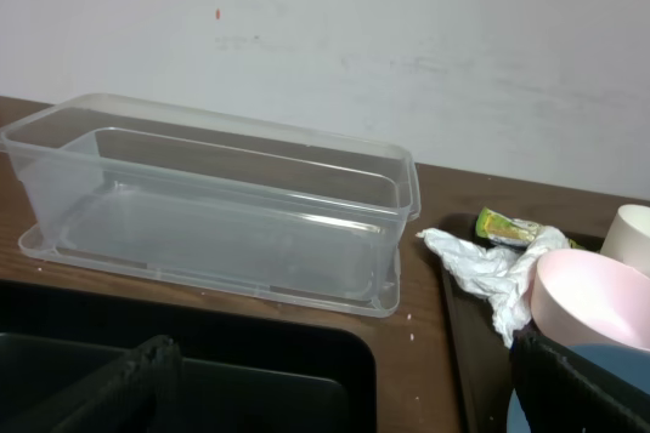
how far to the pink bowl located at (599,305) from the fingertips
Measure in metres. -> Around 0.371 m
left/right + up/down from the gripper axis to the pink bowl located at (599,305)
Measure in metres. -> 0.243 m right, then 0.167 m down
